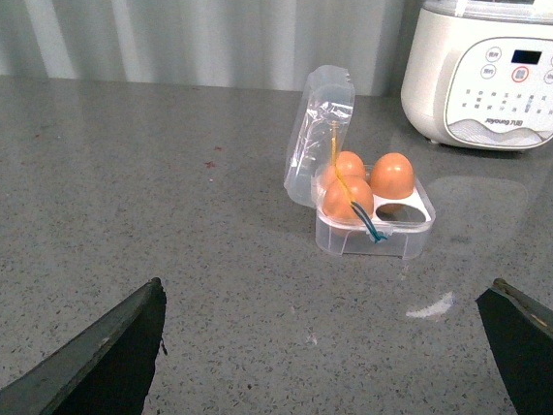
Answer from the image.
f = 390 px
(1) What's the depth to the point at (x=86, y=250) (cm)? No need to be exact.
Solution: It's about 33 centimeters away.
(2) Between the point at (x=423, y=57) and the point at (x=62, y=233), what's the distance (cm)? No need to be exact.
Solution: My estimate is 47 centimeters.
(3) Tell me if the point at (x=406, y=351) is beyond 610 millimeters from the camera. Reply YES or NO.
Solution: NO
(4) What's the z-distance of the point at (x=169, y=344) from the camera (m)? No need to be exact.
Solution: Approximately 0.25 meters.
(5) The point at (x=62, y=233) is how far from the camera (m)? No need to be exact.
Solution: Looks like 0.35 meters.
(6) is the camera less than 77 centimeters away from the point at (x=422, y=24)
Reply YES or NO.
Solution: YES
